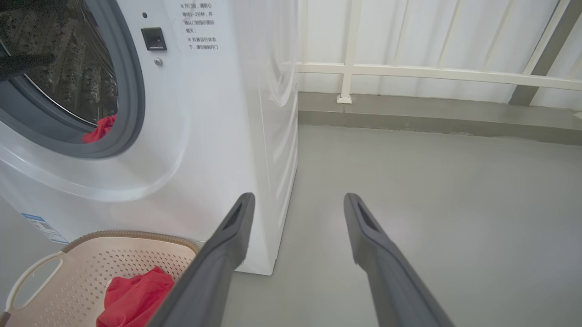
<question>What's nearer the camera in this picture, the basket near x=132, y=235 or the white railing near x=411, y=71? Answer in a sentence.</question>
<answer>For the basket near x=132, y=235 versus the white railing near x=411, y=71, closer to the camera is the basket.</answer>
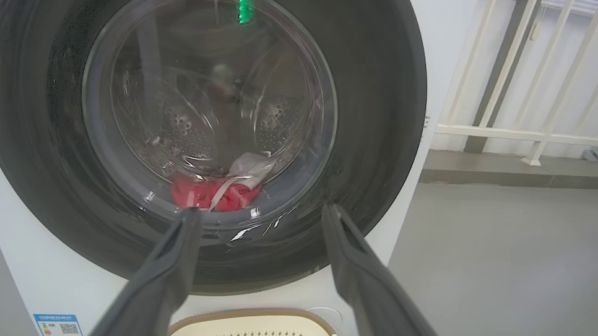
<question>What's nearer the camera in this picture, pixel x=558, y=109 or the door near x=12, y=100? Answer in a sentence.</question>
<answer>For pixel x=558, y=109 versus the door near x=12, y=100, closer to the camera is the door near x=12, y=100.</answer>
